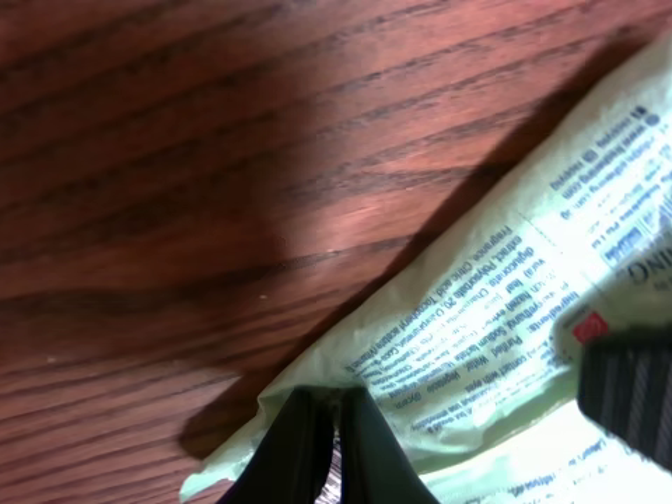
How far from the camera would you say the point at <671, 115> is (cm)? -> roughly 7.8 cm
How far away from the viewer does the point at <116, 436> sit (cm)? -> roughly 9.6 cm
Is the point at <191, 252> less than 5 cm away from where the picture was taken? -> no
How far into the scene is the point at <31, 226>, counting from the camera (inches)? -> roughly 3.0 in
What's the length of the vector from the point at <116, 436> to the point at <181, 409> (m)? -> roughly 0.015 m
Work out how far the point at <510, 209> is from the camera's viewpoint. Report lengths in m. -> roughly 0.084 m
